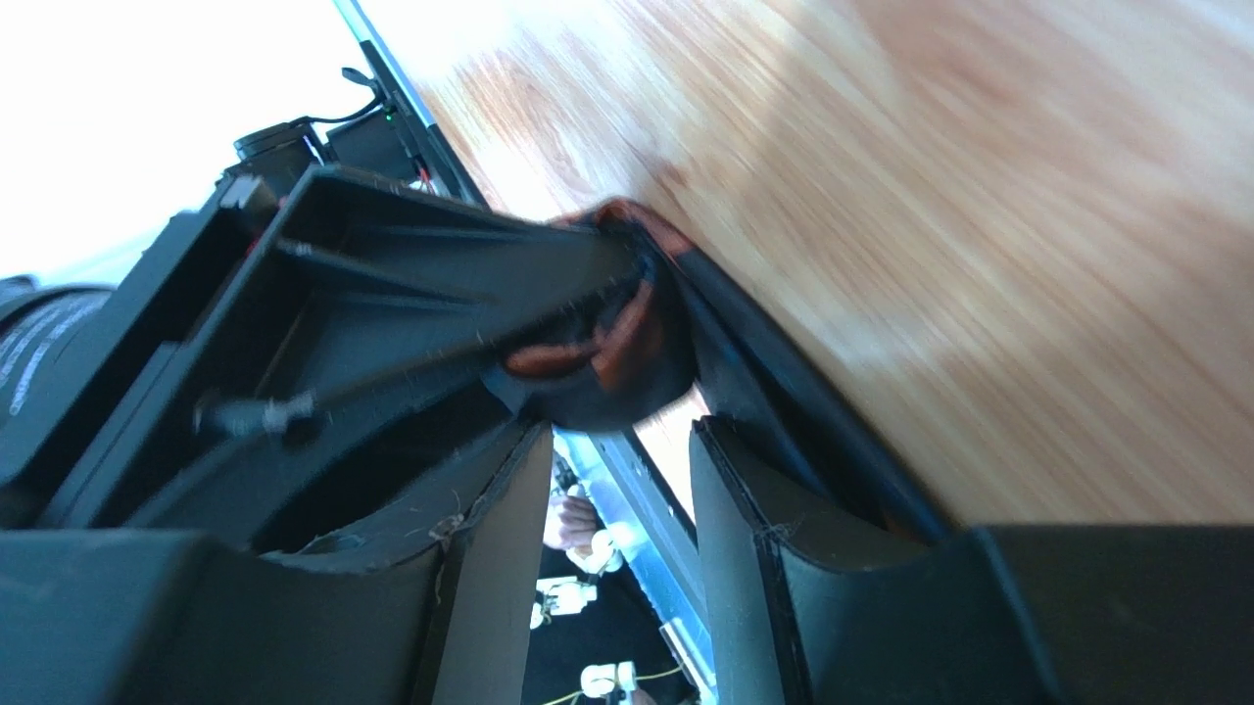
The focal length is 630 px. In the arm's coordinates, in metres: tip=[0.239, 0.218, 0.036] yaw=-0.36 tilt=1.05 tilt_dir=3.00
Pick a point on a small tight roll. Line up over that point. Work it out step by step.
Small tight roll: at (603, 346)
Going straight down, the gripper lands at: (626, 417)
Offset right in the picture ≈ -0.009 m
Offset up in the picture ≈ 0.023 m
Picture right, in the arm's axes = (cos(yaw), sin(yaw)) = (cos(-0.36), sin(-0.36)) = (0.936, -0.352)
Picture up, in the arm's axes = (-sin(yaw), cos(yaw)) = (0.352, 0.936)
Move = offset right · picture right + offset up · picture up = -0.009 · (0.936, -0.352) + 0.023 · (0.352, 0.936) = (0.000, 0.025) m
Goal = tip + move = (0.239, 0.218) + (0.000, 0.025) = (0.239, 0.243) m
Length of the move = √(0.000² + 0.025²) = 0.025 m
Lined up before moving (within 0.02 m)? 0.025 ≥ 0.02, so no
